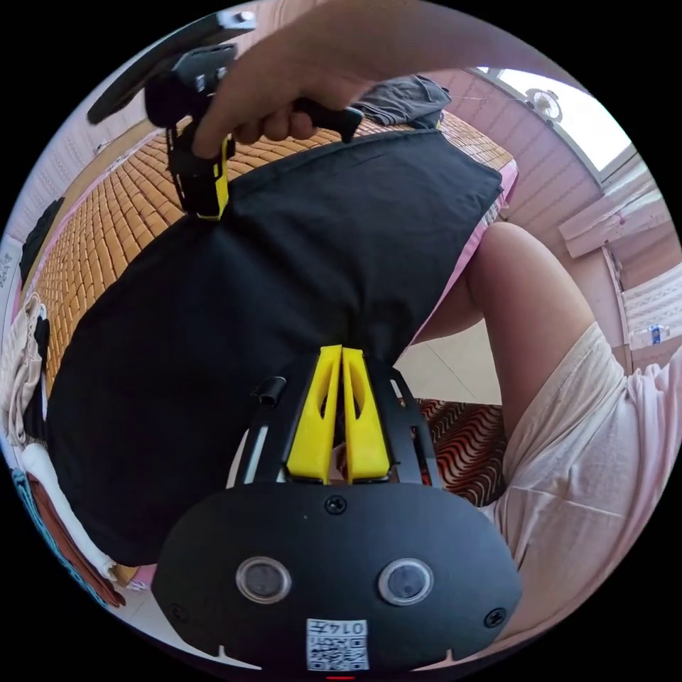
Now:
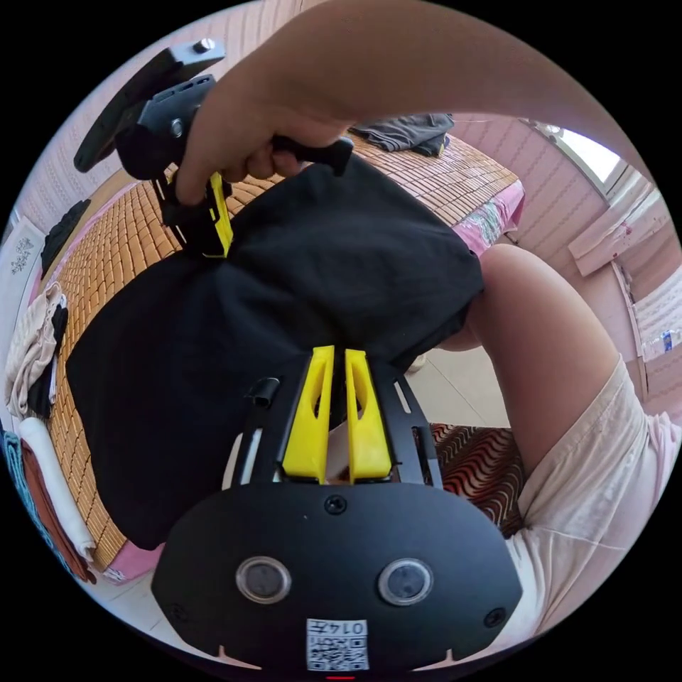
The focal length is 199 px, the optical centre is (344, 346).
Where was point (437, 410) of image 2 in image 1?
[428, 386]
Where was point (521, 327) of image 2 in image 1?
[517, 311]
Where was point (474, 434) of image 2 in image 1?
[464, 410]
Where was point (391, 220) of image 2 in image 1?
[392, 196]
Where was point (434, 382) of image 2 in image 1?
[424, 357]
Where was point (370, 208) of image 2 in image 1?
[369, 182]
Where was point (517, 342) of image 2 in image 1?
[513, 326]
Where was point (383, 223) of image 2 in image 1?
[383, 199]
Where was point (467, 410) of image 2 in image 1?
[455, 384]
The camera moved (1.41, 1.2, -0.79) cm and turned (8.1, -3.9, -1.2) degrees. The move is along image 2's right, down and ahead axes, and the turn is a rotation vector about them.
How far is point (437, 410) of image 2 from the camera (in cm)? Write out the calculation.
In image 1: (428, 386)
Lens distortion: too large to triangulate
Estimated depth ≈ 73.4 cm
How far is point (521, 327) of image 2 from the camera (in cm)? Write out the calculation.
In image 1: (517, 311)
Lens distortion: too large to triangulate
Estimated depth ≈ 21.4 cm
